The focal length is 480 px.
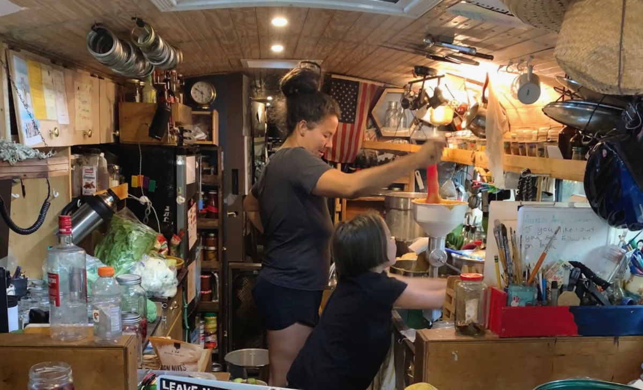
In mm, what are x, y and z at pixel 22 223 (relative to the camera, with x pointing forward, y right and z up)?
(1956, -1219, -116)

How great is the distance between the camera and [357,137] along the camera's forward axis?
4.30 m

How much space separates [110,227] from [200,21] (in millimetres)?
1192

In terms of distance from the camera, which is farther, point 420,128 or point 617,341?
point 420,128

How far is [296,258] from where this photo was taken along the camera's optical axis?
1904mm

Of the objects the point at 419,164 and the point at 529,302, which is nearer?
the point at 529,302

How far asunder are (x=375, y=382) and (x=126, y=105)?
2002 mm

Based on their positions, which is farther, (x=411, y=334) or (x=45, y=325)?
(x=411, y=334)

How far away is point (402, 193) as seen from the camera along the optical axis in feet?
10.6

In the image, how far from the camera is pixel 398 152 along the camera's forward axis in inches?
176

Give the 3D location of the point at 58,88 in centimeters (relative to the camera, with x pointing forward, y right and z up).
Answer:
(202, -111, 45)

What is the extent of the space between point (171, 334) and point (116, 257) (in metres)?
0.50

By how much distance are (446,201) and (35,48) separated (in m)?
1.83

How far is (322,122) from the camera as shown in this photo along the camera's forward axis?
2004 millimetres

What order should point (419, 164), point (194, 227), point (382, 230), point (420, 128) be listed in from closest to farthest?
point (419, 164) < point (382, 230) < point (194, 227) < point (420, 128)

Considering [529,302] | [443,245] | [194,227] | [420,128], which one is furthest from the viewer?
[420,128]

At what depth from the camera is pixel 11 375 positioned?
112 centimetres

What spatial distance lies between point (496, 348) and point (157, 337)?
3.62 ft

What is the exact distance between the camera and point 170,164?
2.80 m

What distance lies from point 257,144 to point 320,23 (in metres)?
2.69

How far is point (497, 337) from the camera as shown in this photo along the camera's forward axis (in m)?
1.20

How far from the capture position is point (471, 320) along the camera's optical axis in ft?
4.10

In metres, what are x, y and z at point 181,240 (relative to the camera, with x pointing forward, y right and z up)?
(2.88, -0.84, -0.27)
